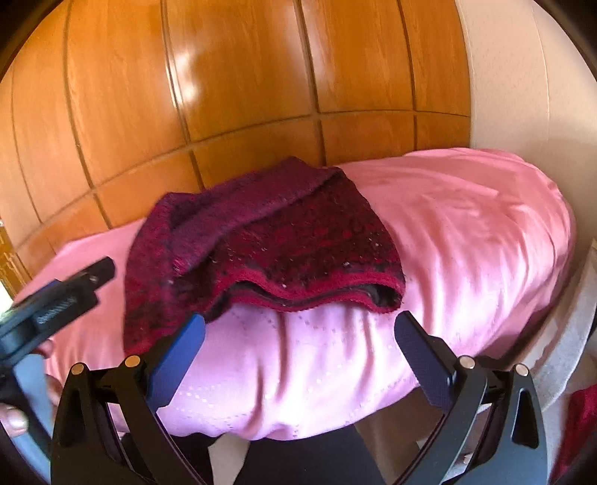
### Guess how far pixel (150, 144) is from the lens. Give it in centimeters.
~50.0 centimeters

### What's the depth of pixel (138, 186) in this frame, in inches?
~21.5 inches

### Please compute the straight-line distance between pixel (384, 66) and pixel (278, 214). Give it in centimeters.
~64.3 centimeters

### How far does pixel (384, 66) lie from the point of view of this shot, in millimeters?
~522 millimeters

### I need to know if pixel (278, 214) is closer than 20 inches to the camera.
yes

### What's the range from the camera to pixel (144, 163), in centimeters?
~52.1 centimeters

